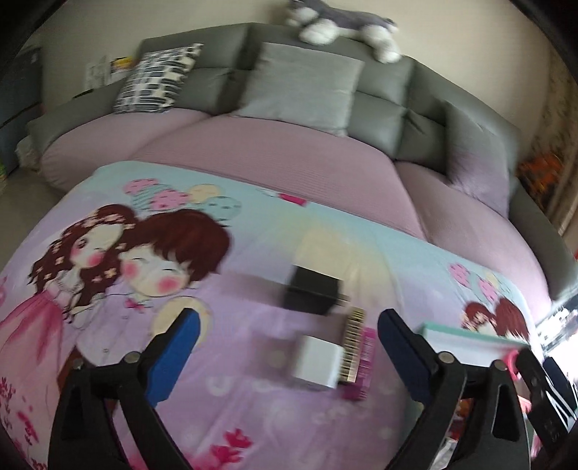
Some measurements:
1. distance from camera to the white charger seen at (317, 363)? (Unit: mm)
Around 168mm.
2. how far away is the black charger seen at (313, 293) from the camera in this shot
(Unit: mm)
About 205mm.
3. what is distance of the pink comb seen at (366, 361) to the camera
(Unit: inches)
It's about 7.4in away.
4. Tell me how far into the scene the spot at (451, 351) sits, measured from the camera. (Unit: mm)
201mm or so.
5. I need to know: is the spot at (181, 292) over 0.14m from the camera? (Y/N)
Y
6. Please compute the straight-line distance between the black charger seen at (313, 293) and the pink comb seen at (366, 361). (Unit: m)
They're about 0.090m apart.
